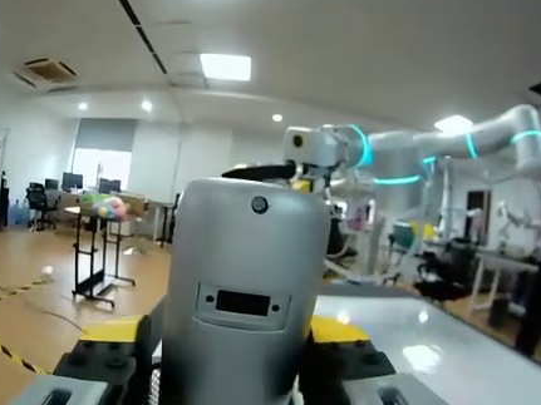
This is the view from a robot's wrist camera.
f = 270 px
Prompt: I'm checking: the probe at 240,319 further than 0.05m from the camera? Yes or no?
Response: Yes

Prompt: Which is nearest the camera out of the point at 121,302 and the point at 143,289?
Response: point at 121,302

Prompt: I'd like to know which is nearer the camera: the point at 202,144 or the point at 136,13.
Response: point at 136,13

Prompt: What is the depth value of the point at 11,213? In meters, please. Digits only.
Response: 3.05

